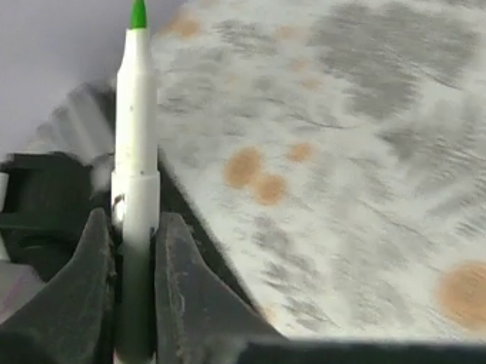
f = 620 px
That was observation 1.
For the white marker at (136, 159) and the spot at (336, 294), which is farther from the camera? the spot at (336, 294)
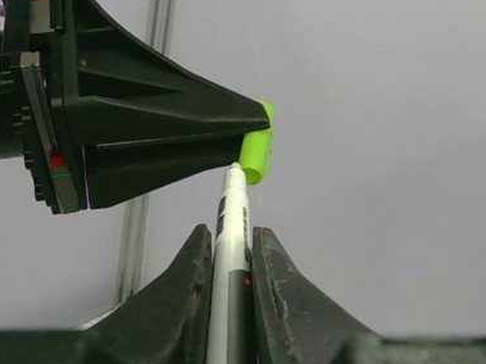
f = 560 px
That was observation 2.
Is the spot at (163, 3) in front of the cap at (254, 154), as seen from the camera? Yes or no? no
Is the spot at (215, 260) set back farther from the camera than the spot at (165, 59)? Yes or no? no
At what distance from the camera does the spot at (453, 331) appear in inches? 30.2 inches
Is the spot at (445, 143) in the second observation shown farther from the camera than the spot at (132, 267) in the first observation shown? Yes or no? yes
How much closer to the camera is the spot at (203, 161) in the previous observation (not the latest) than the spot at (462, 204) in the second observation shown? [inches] 6.7 inches
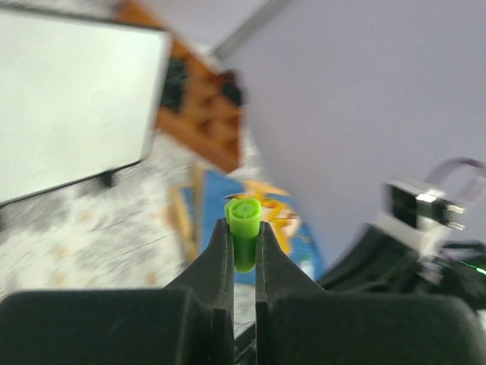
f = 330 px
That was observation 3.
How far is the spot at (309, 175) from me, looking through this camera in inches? 35.3 inches
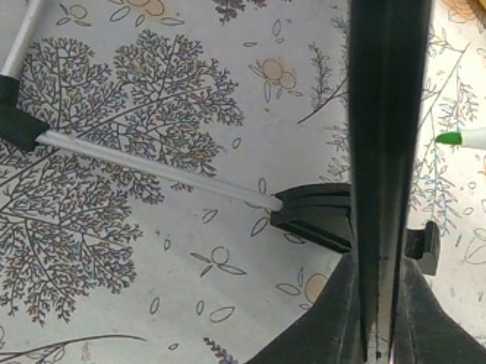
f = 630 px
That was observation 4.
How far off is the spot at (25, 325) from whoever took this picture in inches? 7.9 inches
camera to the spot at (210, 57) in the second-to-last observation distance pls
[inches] 37.8 inches
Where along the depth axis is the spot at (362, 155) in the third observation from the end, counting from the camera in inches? 31.3 inches
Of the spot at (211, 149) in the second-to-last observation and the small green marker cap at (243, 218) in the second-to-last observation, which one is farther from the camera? the spot at (211, 149) in the second-to-last observation
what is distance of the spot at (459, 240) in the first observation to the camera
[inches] 16.0 inches
